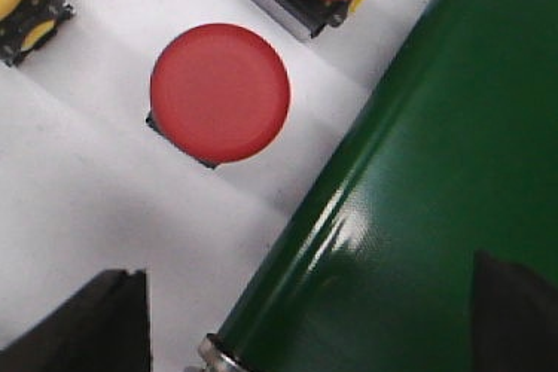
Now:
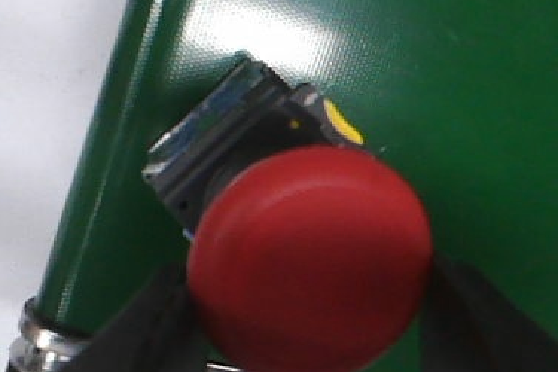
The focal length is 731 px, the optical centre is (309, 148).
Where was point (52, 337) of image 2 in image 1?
[230, 365]
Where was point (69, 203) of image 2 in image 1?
[270, 253]
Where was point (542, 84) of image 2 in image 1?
out of view
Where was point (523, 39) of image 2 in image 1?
out of view
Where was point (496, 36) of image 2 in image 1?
out of view
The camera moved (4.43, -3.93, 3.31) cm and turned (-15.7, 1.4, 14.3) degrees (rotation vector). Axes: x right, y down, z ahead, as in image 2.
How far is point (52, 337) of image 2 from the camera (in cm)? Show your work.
Match in image 1: (230, 365)
Lens distortion: small
Corrected for the turn = (230, 365) rotated by (15.7, -1.4, -14.3) degrees = (245, 175)
Shift in x = 245 − 52 = 193 px
Pixels from centre = 245 − 309 = -64 px
Depth = (focal length × move right − pixels from centre × move ahead) / shift = (731 × 4.43 − (-64) × 3.31) / 193 = (3238.33 − (-211.84)) / 193 = 3450.17 / 193 = 17.9 cm
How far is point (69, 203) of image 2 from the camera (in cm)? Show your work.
Match in image 1: (270, 253)
Lens distortion: small
Corrected for the turn = (270, 253) rotated by (15.7, -1.4, -14.3) degrees = (254, 62)
Shift in x = 254 − 69 = 185 px
Pixels from centre = 254 − 309 = -55 px
Depth = (focal length × move right − pixels from centre × move ahead) / shift = (731 × 4.43 − (-55) × 3.31) / 185 = (3238.33 − (-182.05)) / 185 = 3420.38 / 185 = 18.5 cm
